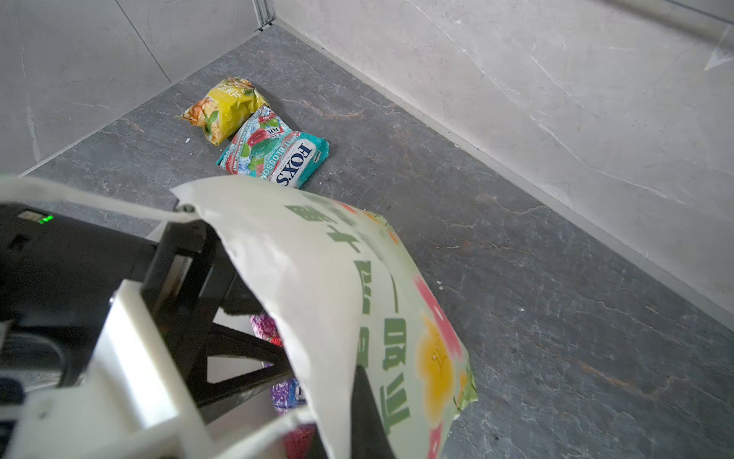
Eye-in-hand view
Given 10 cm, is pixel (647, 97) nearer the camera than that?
nope

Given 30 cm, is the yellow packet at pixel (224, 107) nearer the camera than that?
nope

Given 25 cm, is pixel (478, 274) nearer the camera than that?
nope

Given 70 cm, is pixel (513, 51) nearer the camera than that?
yep

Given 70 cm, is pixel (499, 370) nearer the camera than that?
yep

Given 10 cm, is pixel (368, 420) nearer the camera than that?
yep

